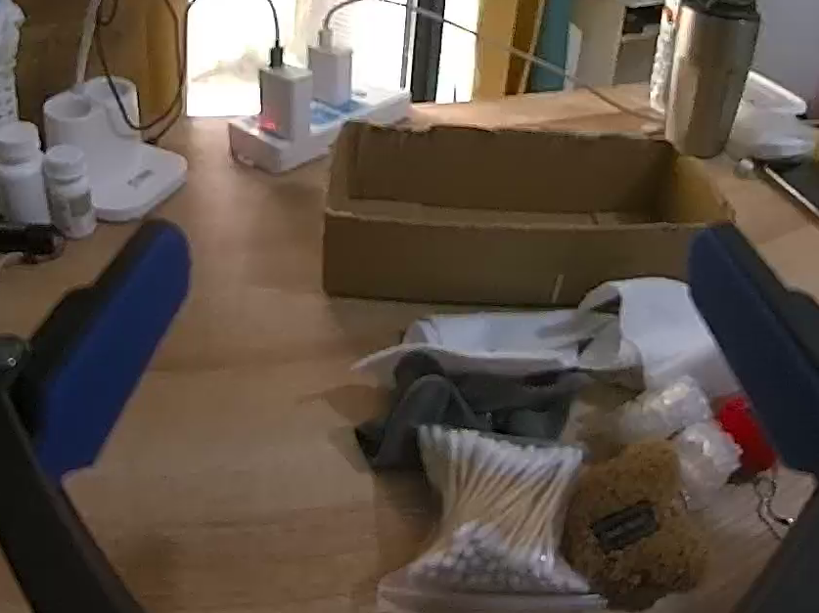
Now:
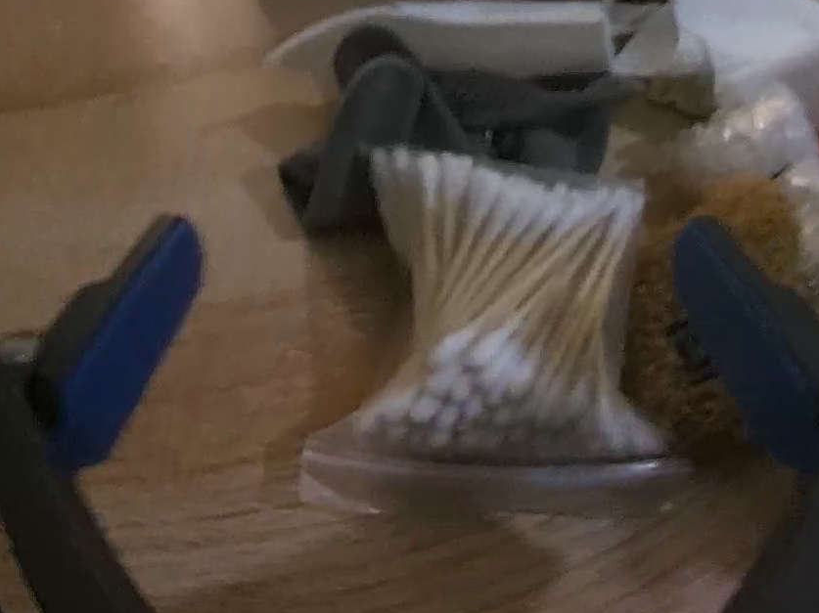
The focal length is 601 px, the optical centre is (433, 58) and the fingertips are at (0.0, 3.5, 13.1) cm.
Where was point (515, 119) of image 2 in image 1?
[507, 406]
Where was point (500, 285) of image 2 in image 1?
[492, 500]
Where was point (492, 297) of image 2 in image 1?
[487, 506]
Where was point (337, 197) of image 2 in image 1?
[395, 451]
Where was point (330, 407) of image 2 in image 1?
[392, 564]
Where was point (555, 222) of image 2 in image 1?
[525, 467]
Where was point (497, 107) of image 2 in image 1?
[496, 400]
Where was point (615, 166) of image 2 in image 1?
[575, 427]
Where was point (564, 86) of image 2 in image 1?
[540, 382]
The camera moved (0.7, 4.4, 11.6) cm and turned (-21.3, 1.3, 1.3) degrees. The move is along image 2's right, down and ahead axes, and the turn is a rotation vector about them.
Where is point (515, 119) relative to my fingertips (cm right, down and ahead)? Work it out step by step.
Same point in image 1: (507, 406)
Lens distortion: too large to triangulate
Depth ≈ 17.4 cm
Right of the camera = (x − centre x) × depth / focal length = (515 − 433) × 17.4 / 601 = 2.4 cm
Down from the camera = (y − centre y) × depth / focal length = (119 − 58) × 17.4 / 601 = 1.8 cm
From the fingertips = (right, down, depth) − fingertips = (2.4, 1.8, 17.4) − (0.0, 3.5, 13.1) = (2.4, -1.7, 4.3) cm
Is that point where the fingertips would close? no
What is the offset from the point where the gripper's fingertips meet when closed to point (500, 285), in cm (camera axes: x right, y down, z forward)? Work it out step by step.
Same point in image 1: (492, 500)
Lens distortion: too large to triangulate
Depth ≈ 12.7 cm
Right of the camera ≈ 1.5 cm
Down from the camera ≈ 5.1 cm
From the fingertips = (right, down, depth) − fingertips = (1.5, 5.1, 12.7) − (0.0, 3.5, 13.1) = (1.5, 1.6, -0.4) cm
Is that point where the fingertips would close? maybe
